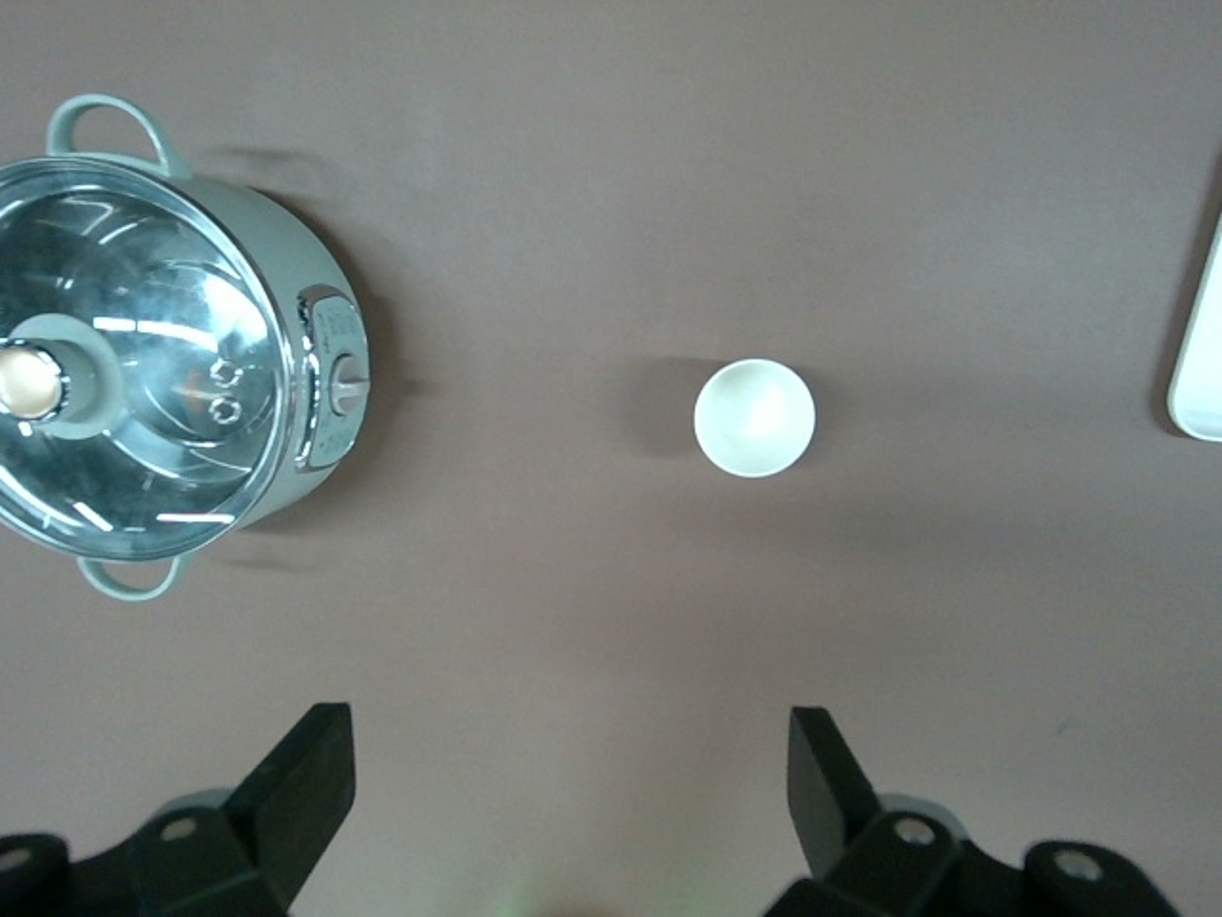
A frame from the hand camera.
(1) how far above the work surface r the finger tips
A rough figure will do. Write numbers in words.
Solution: forty-one centimetres
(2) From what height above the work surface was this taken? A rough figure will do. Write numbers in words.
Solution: fifty-six centimetres
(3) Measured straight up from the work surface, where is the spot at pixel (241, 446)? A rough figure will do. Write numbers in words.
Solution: seven centimetres
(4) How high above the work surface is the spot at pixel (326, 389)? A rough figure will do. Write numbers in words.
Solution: eleven centimetres
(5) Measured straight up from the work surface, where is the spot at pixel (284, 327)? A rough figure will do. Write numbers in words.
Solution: thirteen centimetres
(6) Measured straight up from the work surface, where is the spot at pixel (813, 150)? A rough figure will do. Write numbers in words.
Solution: zero centimetres
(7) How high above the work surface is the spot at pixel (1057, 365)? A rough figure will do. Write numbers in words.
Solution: zero centimetres
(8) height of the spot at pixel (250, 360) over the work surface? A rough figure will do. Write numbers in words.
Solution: eight centimetres
